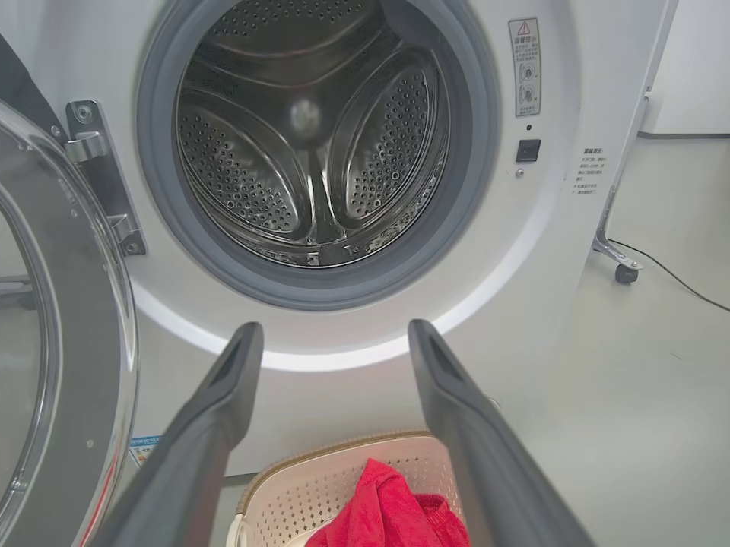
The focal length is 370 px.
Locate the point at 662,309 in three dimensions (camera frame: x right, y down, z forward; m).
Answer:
(0.709, 0.086, 0.950)

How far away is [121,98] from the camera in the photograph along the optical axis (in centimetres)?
27.4

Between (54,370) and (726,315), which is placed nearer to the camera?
(54,370)

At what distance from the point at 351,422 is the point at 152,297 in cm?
28.9

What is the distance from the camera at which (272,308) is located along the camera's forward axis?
0.405 meters

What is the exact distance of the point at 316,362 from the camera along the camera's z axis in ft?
1.427

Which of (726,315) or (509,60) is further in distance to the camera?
(726,315)

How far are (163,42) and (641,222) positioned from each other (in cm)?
165.4

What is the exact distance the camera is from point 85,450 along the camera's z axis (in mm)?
235

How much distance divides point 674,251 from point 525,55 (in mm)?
1244

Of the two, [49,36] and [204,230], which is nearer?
[49,36]

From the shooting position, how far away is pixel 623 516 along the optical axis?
514mm

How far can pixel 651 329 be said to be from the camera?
885 mm

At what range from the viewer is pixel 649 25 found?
0.312 m

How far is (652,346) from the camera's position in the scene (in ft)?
2.736

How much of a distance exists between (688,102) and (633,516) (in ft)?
11.538

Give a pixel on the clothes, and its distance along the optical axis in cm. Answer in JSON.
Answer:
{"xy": [391, 510], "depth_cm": 40.4}

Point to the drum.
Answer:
(315, 137)

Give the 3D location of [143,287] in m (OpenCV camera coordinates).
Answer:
(-0.221, 0.015, 0.355)

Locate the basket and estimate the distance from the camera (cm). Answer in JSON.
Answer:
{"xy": [298, 493], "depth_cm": 42.9}
